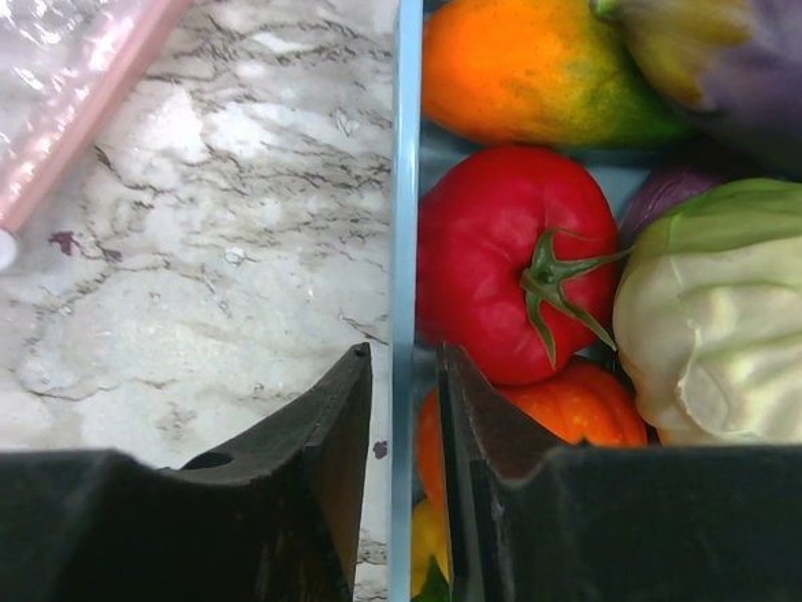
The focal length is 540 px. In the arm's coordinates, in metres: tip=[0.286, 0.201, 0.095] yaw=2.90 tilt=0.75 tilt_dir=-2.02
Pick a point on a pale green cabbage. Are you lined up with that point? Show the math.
Pale green cabbage: pixel (739, 326)
Going straight down, the gripper lands at: (407, 358)
Offset right in the picture ≈ 0.080 m
Offset up in the picture ≈ 0.011 m
Picture right, in the arm's axes = (cos(yaw), sin(yaw)) = (cos(2.90), sin(2.90)) = (-0.971, 0.239)
Picture up, in the arm's axes = (-sin(yaw), cos(yaw)) = (-0.239, -0.971)
Move = offset right × picture right + offset up × picture up = 0.080 × (-0.971, 0.239) + 0.011 × (-0.239, -0.971) = (-0.080, 0.008) m
New position = tip + move = (0.286, 0.201) + (-0.080, 0.008) = (0.206, 0.209) m
Distance to move = √((-0.080)² + 0.008²) = 0.080 m
Lined up (within 0.02 m)? 0.080 ≥ 0.02, so no
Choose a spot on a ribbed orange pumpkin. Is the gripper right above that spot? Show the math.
Ribbed orange pumpkin: pixel (575, 415)
Going straight down, the gripper lands at: (407, 358)
Offset right in the picture ≈ 0.056 m
Offset up in the picture ≈ -0.025 m
Picture right, in the arm's axes = (cos(yaw), sin(yaw)) = (cos(2.90), sin(2.90)) = (-0.971, 0.239)
Picture up, in the arm's axes = (-sin(yaw), cos(yaw)) = (-0.239, -0.971)
Move = offset right × picture right + offset up × picture up = 0.056 × (-0.971, 0.239) + (-0.025) × (-0.239, -0.971) = (-0.048, 0.038) m
New position = tip + move = (0.286, 0.201) + (-0.048, 0.038) = (0.238, 0.239) m
Distance to move = √((-0.048)² + 0.038²) = 0.061 m
Lined up (within 0.02 m)? 0.061 ≥ 0.02, so no
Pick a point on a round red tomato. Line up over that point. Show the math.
Round red tomato: pixel (515, 266)
Going straight down, the gripper lands at: (407, 358)
Offset right in the picture ≈ 0.036 m
Offset up in the picture ≈ 0.023 m
Picture right, in the arm's axes = (cos(yaw), sin(yaw)) = (cos(2.90), sin(2.90)) = (-0.971, 0.239)
Picture up, in the arm's axes = (-sin(yaw), cos(yaw)) = (-0.239, -0.971)
Move = offset right × picture right + offset up × picture up = 0.036 × (-0.971, 0.239) + 0.023 × (-0.239, -0.971) = (-0.040, -0.014) m
New position = tip + move = (0.286, 0.201) + (-0.040, -0.014) = (0.246, 0.187) m
Distance to move = √((-0.040)² + (-0.014)²) = 0.042 m
Lined up before the move (within 0.02 m)? 0.042 ≥ 0.02, so no
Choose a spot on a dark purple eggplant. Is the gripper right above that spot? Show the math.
Dark purple eggplant: pixel (767, 38)
Going straight down, the gripper lands at: (407, 358)
Offset right in the picture ≈ 0.083 m
Offset up in the picture ≈ 0.080 m
Picture right, in the arm's axes = (cos(yaw), sin(yaw)) = (cos(2.90), sin(2.90)) = (-0.971, 0.239)
Picture up, in the arm's axes = (-sin(yaw), cos(yaw)) = (-0.239, -0.971)
Move = offset right × picture right + offset up × picture up = 0.083 × (-0.971, 0.239) + 0.080 × (-0.239, -0.971) = (-0.100, -0.058) m
New position = tip + move = (0.286, 0.201) + (-0.100, -0.058) = (0.186, 0.143) m
Distance to move = √((-0.100)² + (-0.058)²) = 0.116 m
Lined up (within 0.02 m)? 0.116 ≥ 0.02, so no
